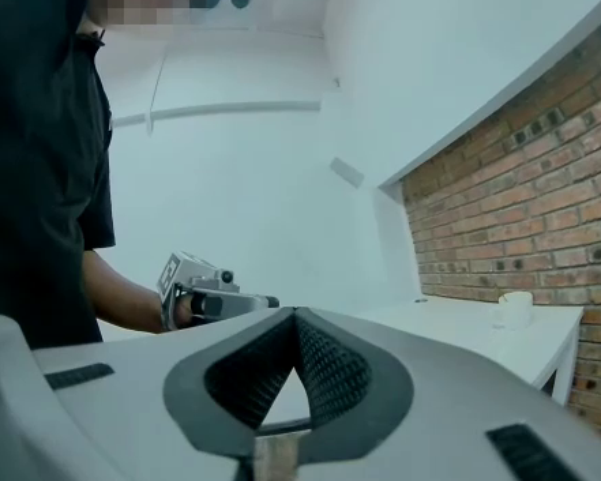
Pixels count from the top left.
1. Please tell me the depth of the point at (x=401, y=70) as seen from the camera. Use a full sentence.
From the viewpoint of this photo, the point at (x=401, y=70) is 69.8cm away.
2. farther from camera: the point at (x=160, y=151) than the point at (x=434, y=320)?
Yes
3. please estimate depth for the point at (x=149, y=271)
Use a full sentence.
The z-distance from the camera to the point at (x=149, y=271) is 106.3cm.
